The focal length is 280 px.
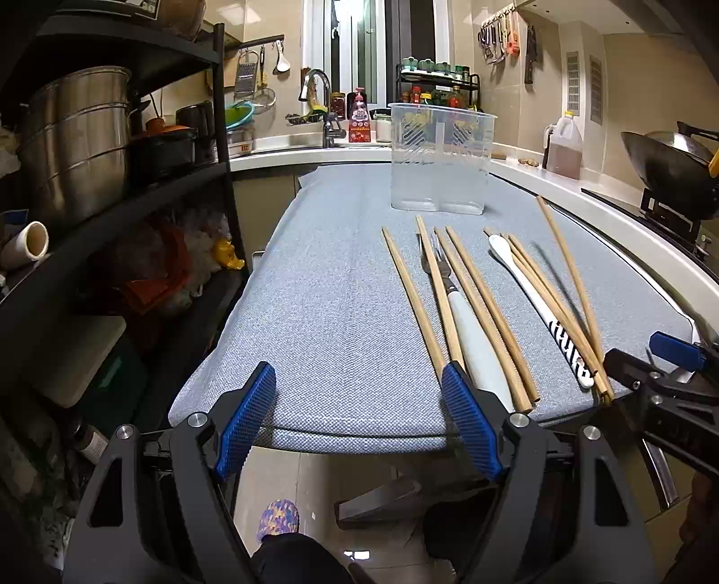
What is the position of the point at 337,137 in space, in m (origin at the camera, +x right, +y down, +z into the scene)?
(-0.103, -0.686, 1.080)

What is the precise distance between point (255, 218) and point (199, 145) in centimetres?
34.9

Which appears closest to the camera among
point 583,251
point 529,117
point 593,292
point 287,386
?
point 287,386

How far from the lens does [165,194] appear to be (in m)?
0.447

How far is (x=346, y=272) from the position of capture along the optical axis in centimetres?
22.5

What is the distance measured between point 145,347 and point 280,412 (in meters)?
0.608

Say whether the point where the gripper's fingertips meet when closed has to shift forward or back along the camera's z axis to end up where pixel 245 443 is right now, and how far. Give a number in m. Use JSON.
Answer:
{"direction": "back", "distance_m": 0.056}

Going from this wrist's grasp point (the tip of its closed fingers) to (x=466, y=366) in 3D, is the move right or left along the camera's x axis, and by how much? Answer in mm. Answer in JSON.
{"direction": "right", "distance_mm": 57}

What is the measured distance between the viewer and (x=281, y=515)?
0.551m

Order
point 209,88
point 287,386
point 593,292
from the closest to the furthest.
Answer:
point 287,386
point 593,292
point 209,88

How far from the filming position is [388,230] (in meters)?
0.303

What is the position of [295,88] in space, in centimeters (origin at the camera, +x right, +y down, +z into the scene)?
(-32.0, -99.9, 105.2)

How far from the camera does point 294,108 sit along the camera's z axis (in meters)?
1.110

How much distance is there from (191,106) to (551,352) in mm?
1130

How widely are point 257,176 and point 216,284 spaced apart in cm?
37.0

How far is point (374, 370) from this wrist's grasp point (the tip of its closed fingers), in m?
0.012

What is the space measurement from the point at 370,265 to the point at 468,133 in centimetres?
25.6

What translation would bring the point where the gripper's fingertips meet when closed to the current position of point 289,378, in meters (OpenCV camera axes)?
(-0.036, 0.009, 0.002)

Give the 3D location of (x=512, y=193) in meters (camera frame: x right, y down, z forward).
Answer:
(0.328, -0.216, 0.507)

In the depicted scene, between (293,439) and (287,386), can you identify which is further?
(287,386)

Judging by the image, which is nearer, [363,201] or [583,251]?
[583,251]

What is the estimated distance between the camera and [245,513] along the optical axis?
0.576 m

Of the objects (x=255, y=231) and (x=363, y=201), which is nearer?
(x=363, y=201)

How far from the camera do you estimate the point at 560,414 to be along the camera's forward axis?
10.8cm

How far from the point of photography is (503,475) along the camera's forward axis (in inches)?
2.09

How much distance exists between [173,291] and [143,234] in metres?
0.166

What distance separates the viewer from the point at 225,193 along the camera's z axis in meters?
0.767
